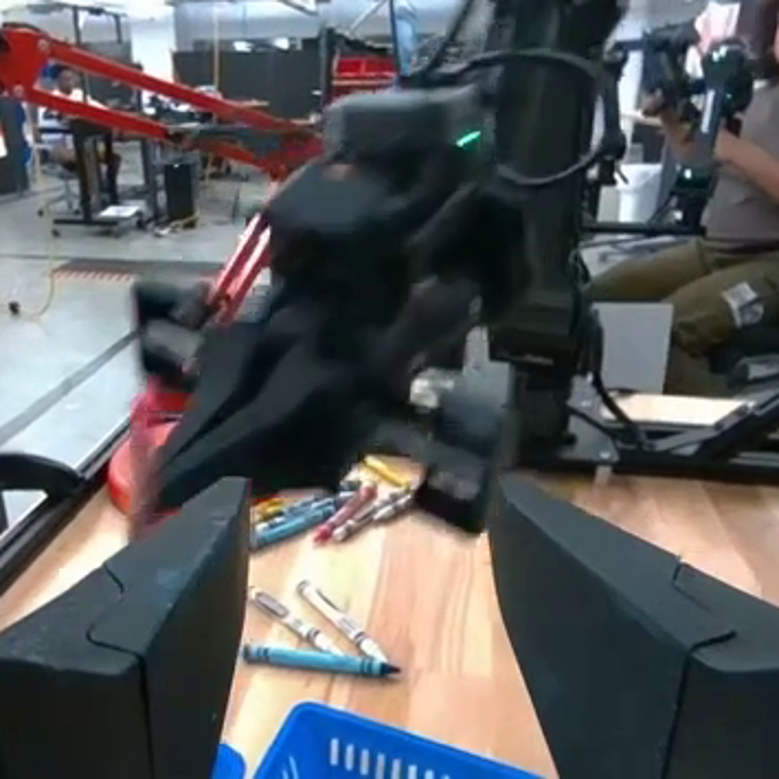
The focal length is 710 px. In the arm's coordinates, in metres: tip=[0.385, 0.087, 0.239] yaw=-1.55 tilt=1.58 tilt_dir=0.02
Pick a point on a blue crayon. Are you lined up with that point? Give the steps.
Blue crayon: at (257, 655)
Where the gripper would land if it went straight down: below the image
Gap right in the image ~ -0.048 m
Gap up in the image ~ 0.245 m
Image right, in the arm's axes = (cos(yaw), sin(yaw)) = (cos(-1.55), sin(-1.55)) = (0.021, -1.000)
Image up, in the arm's axes = (-sin(yaw), cos(yaw)) = (1.000, 0.021)
Move = gap right * image right + gap up * image up = -0.048 * (0.021, -1.000) + 0.245 * (1.000, 0.021) = (0.244, 0.053) m
Target = tip + move = (0.385, 0.087) + (0.244, 0.053) = (0.629, 0.140) m
Length of the move = sqrt(0.244**2 + 0.053**2) = 0.250 m
Lined up (within 0.02 m)? 0.250 >= 0.02, so no
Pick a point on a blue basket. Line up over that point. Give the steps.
Blue basket: at (332, 744)
Where the gripper would land if it went straight down: below the image
Gap right in the image ~ -0.006 m
Gap up in the image ~ 0.146 m
Image right, in the arm's axes = (cos(yaw), sin(yaw)) = (cos(-1.55), sin(-1.55)) = (0.021, -1.000)
Image up, in the arm's axes = (-sin(yaw), cos(yaw)) = (1.000, 0.021)
Move = gap right * image right + gap up * image up = -0.006 * (0.021, -1.000) + 0.146 * (1.000, 0.021) = (0.146, 0.009) m
Target = tip + move = (0.385, 0.087) + (0.146, 0.009) = (0.531, 0.096) m
Length of the move = sqrt(0.146**2 + 0.009**2) = 0.146 m
Lined up before moving (within 0.02 m)? 0.146 >= 0.02, so no
